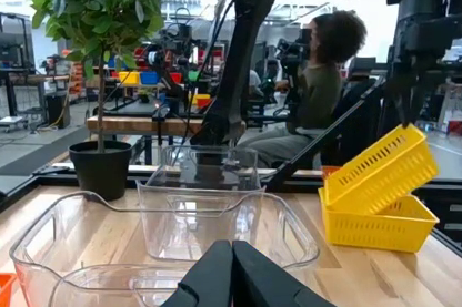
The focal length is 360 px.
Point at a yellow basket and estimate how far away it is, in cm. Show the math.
Pixel: (392, 169)
Edges: (332, 210), (426, 144)
Size in the image = √((426 − 332)² + (210 − 144)²) = 115 px
True size ≈ 16.3 cm
Distance from the camera = focal length × true size ÷ size in the image = 360 × 16.3 ÷ 115 = 51.0 cm
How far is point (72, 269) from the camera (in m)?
0.48
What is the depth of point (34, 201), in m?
0.72
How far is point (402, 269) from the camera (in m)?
0.49
